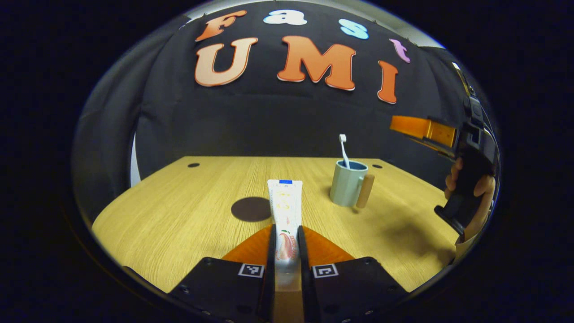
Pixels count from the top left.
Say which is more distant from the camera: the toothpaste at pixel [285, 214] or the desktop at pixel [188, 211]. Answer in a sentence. Of the two, the toothpaste at pixel [285, 214] and the desktop at pixel [188, 211], the farther is the desktop.
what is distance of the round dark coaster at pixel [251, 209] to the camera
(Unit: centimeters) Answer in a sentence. Measured from the camera, the round dark coaster at pixel [251, 209] is 29.0 centimeters away.
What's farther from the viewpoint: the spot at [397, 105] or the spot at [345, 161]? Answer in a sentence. Of the spot at [397, 105] and the spot at [345, 161], the one sitting further away is the spot at [397, 105].
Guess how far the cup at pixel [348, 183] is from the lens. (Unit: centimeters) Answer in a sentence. The camera sees the cup at pixel [348, 183] at a depth of 29.3 centimeters.
